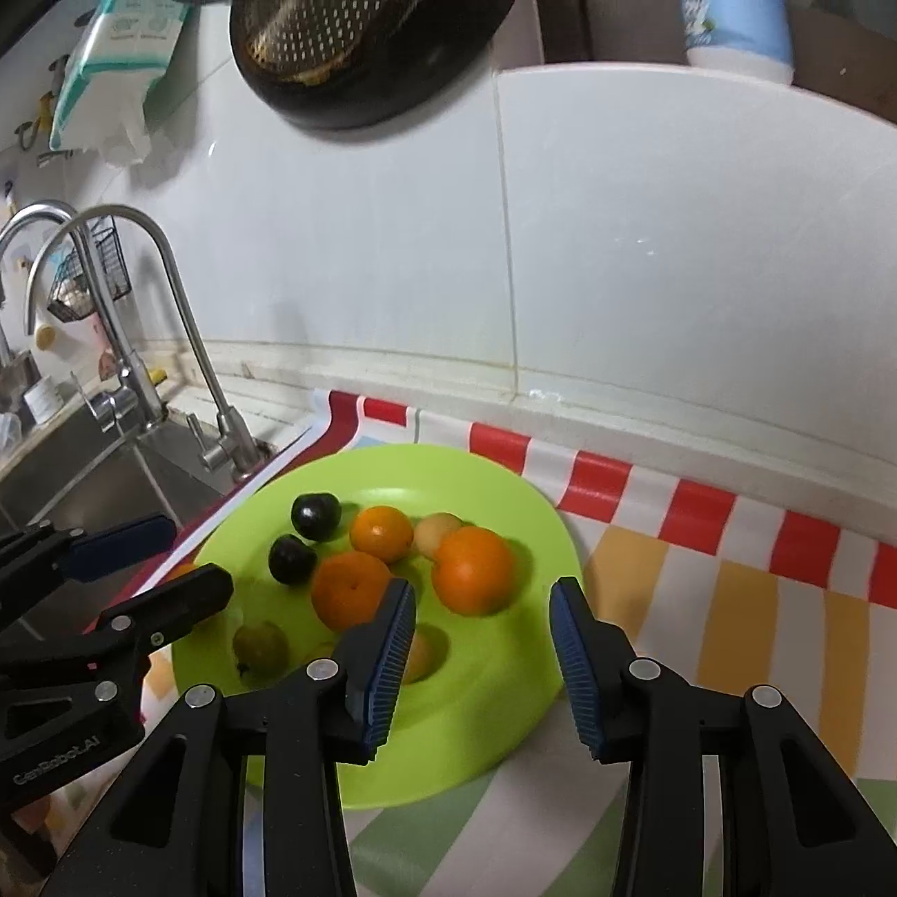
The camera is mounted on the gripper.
<question>Could you check which is nearer to the camera, the larger orange at 474,571 or the smaller orange at 381,530?</question>
<answer>The larger orange</answer>
<question>Let's figure out how wide the larger orange at 474,571 is. Give it in inches.</question>
<answer>About 1.4 inches</answer>
